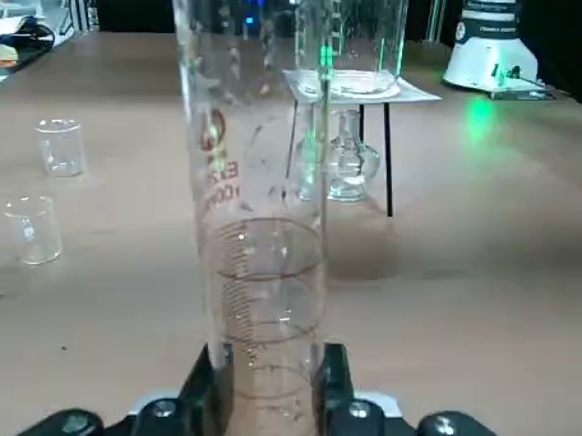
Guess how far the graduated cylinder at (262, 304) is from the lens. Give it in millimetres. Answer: ~112 mm
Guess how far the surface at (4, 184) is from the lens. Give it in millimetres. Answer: ~572 mm
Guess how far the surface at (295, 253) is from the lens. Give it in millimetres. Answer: ~108 mm
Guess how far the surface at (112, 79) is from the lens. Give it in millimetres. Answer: ~1019 mm
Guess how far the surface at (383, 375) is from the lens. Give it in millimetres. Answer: ~337 mm
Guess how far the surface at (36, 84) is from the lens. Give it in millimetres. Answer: ~962 mm
